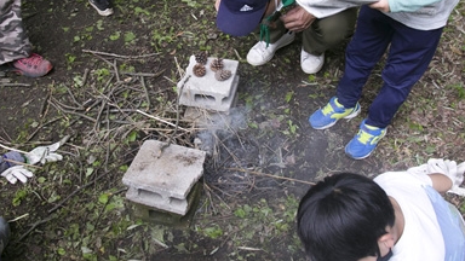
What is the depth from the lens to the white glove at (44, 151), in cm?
311.5
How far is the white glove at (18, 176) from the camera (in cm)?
300.4
